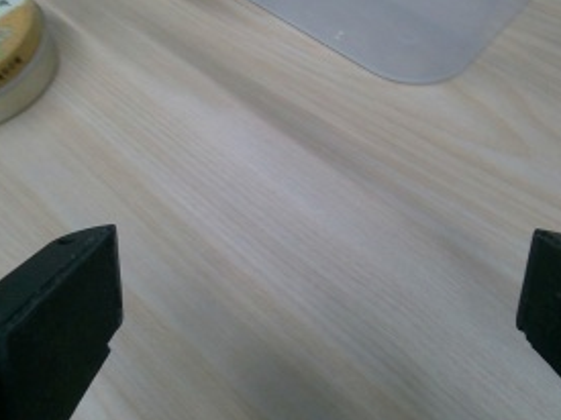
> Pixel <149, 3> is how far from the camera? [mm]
207 mm
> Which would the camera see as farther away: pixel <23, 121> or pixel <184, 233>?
pixel <23, 121>
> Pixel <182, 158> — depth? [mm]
167 mm
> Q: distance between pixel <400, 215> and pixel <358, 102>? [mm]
51 mm
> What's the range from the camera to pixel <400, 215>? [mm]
155 mm
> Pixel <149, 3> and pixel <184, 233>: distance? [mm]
122 mm
